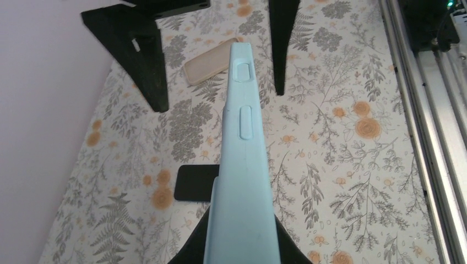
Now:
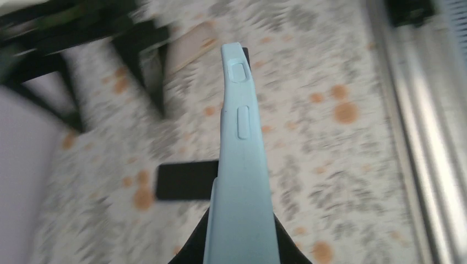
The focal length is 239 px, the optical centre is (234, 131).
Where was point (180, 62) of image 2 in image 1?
[208, 73]
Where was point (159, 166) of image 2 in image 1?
[181, 167]
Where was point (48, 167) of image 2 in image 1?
[72, 161]
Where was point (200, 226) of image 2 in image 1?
on the gripper
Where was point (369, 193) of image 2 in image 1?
[391, 206]
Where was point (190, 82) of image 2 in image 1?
[216, 91]
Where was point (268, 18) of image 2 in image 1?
[296, 37]
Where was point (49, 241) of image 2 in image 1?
[65, 233]
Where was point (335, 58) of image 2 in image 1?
[359, 77]
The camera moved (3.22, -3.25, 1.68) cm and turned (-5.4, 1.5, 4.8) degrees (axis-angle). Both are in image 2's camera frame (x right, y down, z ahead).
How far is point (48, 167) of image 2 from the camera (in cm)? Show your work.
Same point in image 1: (72, 161)
Lens distortion: small
Without the rotation = (72, 161) rotated by (5.4, -1.5, -4.8) degrees = (67, 152)
Parallax in x = 67 - 48 = 19 px
Pixels from centre = 67 - 234 = -167 px
Depth = (focal length * move right - pixels from centre * move ahead) / parallax = (239 * 3.22 - (-167) * 1.68) / 19 = (769.58 - (-280.56)) / 19 = 1050.14 / 19 = 55.3 cm
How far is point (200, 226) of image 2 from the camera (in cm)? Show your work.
Same point in image 1: it moves with the camera, so can't triangulate
Estimated depth ≈ 7.2 cm
